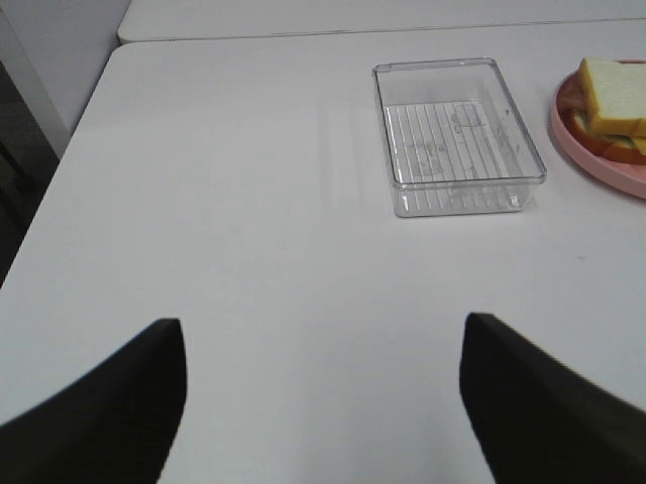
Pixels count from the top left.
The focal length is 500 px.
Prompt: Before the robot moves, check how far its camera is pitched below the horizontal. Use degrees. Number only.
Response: 52

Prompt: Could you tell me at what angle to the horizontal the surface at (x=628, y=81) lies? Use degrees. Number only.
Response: 1

